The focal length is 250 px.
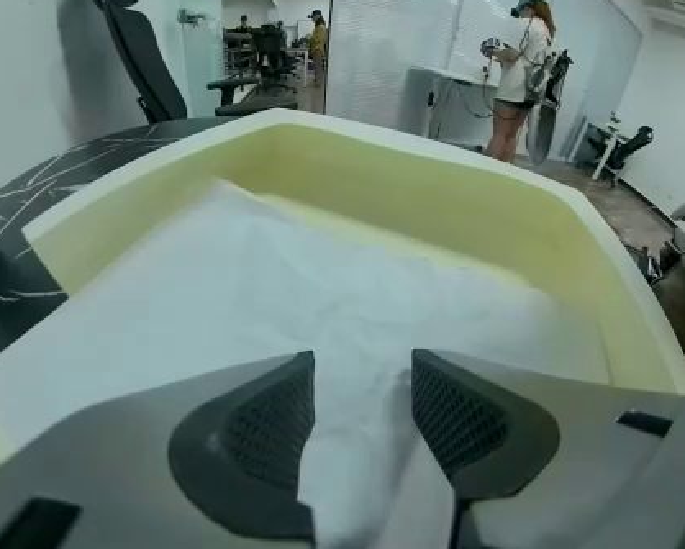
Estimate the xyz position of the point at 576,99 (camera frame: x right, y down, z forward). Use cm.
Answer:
(280.9, -201.9, 176.7)

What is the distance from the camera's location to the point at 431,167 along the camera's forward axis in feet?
0.548

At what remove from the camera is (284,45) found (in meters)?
2.978

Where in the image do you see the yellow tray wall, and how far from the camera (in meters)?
(492,208), 0.167 meters

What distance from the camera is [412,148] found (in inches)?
6.74

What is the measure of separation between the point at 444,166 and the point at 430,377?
0.147m

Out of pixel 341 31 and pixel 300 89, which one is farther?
pixel 300 89

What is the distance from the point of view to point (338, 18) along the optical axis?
1.458m

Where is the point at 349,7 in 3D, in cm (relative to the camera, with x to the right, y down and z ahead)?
(1.8, -223.7, 138.1)

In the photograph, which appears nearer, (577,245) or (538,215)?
(577,245)

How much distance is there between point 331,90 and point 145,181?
2.510 meters

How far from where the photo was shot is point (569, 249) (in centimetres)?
13.5

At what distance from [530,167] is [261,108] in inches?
109.12

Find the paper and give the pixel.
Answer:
(259,281)

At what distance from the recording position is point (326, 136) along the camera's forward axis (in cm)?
18.1

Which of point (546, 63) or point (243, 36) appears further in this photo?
point (243, 36)

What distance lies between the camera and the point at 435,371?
0.279ft

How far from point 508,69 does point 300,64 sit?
370.8 cm

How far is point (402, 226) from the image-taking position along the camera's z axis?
0.207 meters
